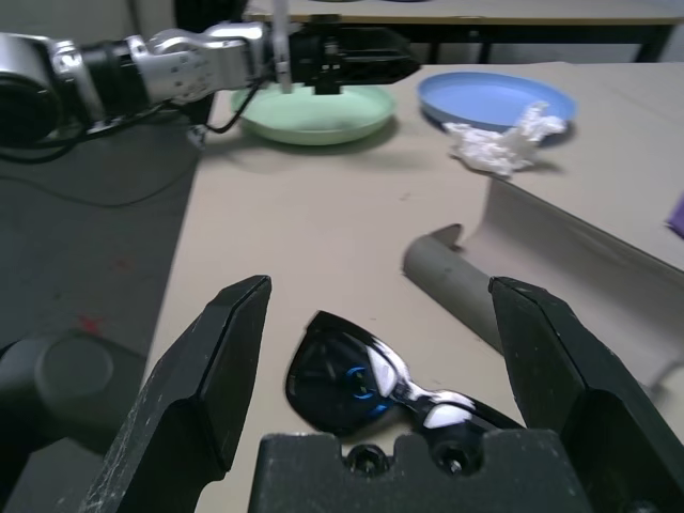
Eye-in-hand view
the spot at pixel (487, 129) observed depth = 0.449m
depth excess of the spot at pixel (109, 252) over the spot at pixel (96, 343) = 0.934m
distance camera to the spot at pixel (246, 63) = 0.364m
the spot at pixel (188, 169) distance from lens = 1.743m
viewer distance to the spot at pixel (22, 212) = 1.459m
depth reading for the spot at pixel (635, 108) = 0.576m
